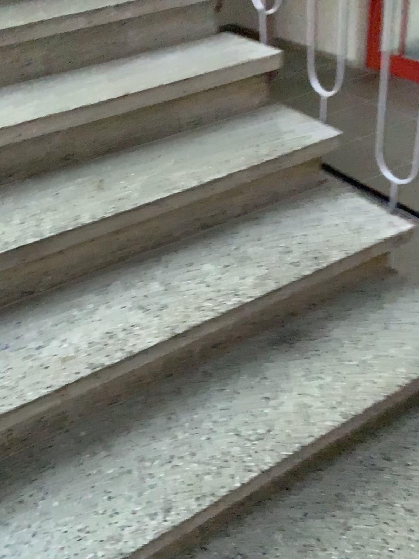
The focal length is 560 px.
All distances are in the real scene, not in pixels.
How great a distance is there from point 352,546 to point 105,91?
1281 mm

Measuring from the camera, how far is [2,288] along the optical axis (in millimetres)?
1330

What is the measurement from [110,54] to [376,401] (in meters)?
1.31

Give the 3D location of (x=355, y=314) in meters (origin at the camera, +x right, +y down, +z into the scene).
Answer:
(0.38, 0.09, 1.46)

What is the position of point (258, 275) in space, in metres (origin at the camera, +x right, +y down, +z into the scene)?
(0.12, -0.01, 1.38)

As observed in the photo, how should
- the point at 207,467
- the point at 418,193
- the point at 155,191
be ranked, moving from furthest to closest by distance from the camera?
the point at 418,193 > the point at 155,191 > the point at 207,467

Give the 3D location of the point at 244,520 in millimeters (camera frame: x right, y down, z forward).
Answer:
(76, 519, 1199)

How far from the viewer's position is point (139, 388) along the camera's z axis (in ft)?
4.29

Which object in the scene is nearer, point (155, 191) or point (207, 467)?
point (207, 467)

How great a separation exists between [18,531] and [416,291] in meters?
1.11

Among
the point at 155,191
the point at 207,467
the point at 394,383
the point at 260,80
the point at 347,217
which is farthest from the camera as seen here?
the point at 260,80

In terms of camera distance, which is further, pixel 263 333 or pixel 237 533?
pixel 263 333

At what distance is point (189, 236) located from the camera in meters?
1.54

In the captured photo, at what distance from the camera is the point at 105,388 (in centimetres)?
125

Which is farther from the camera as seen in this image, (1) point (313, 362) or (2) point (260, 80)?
(2) point (260, 80)

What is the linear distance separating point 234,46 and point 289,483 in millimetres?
1354

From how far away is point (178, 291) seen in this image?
53.1 inches

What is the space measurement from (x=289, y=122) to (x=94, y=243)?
72 centimetres

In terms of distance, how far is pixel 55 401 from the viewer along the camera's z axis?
1179mm

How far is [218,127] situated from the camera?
1.72 metres

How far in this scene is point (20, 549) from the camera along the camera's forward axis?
103cm

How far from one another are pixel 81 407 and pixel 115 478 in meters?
0.20

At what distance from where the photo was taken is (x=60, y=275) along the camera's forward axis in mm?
1395
